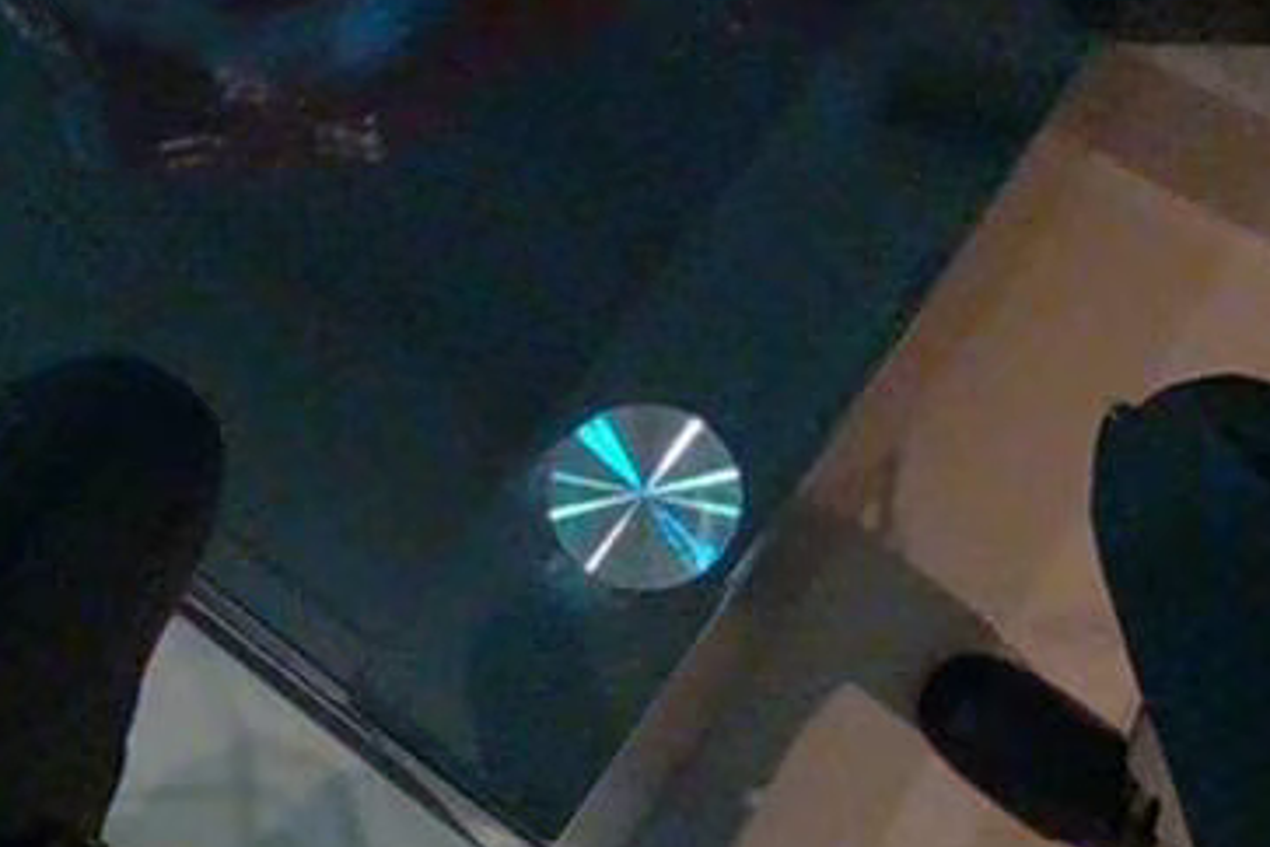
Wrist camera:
<question>Am I right that the silver disc is wider than 1.8cm? Write 1 for yes and 0 for no.</question>
<answer>1</answer>
<question>What's the depth of the silver disc in this frame? Answer in a sentence.</question>
<answer>The estimated depth of the silver disc from the camera is 20.8cm.</answer>
